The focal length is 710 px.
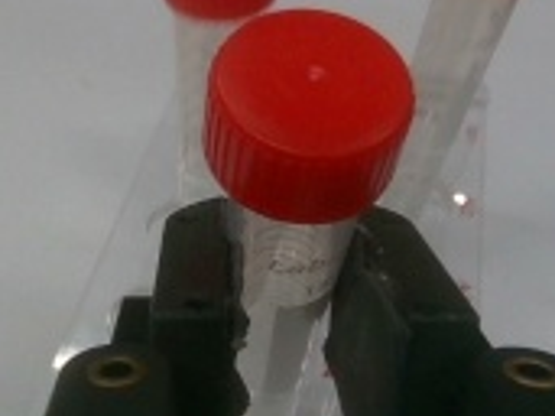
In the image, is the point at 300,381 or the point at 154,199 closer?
the point at 300,381

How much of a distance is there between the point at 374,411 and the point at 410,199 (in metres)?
0.088

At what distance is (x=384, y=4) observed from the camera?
33.4 cm

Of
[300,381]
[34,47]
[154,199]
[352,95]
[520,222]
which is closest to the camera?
[352,95]

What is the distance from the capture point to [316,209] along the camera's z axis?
72 mm

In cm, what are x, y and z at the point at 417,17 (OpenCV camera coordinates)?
(6.2, -8.6, 33.0)

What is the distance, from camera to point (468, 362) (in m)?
0.076

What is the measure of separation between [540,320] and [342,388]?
0.519ft

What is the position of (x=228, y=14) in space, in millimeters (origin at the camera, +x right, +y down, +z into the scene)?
(-9, -34, 123)

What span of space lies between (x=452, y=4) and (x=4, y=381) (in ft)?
0.513

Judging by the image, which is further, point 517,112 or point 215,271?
point 517,112

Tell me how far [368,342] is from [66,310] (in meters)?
0.154

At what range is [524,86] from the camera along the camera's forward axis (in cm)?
30.5

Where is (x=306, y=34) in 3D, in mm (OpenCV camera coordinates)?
(3, -17, 71)

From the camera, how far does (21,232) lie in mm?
233

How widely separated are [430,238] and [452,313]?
0.274 ft

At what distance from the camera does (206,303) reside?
75mm

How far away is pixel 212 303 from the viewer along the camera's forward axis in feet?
0.245

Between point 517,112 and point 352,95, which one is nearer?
point 352,95

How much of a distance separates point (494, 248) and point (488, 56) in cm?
10.6

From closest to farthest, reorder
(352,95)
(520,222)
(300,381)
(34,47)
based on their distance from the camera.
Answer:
(352,95), (300,381), (520,222), (34,47)

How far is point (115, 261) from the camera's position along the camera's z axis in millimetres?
146

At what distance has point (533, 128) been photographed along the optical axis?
289mm
